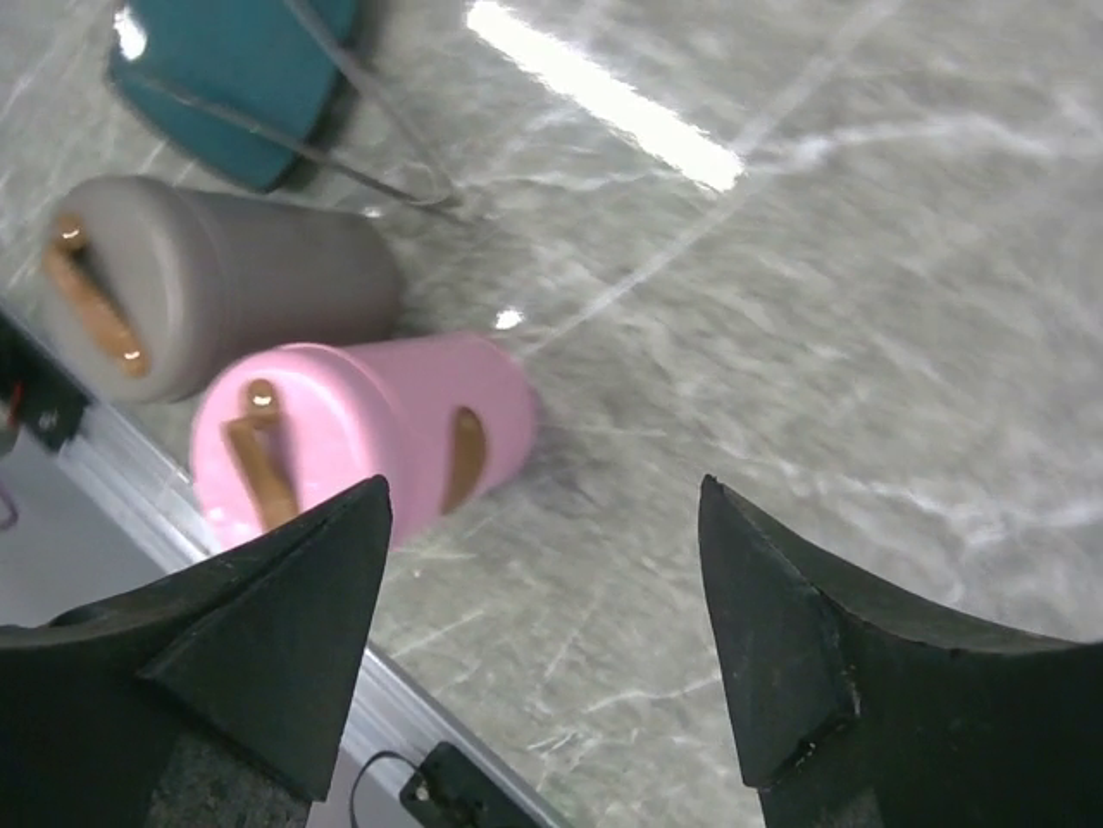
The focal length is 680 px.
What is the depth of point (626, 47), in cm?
36.7
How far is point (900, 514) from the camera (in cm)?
35.7
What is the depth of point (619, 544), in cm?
41.8
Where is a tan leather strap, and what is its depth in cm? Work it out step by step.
Position in the image: (112, 335)
Edges: (55, 230), (127, 375)
Size in the image = sqrt((127 - 55)^2 + (375 - 230)^2) = 162 px
Real size: about 7.3 cm
Depth = focal length * real size / size in the image = 680 * 7.3 / 162 = 30.6 cm
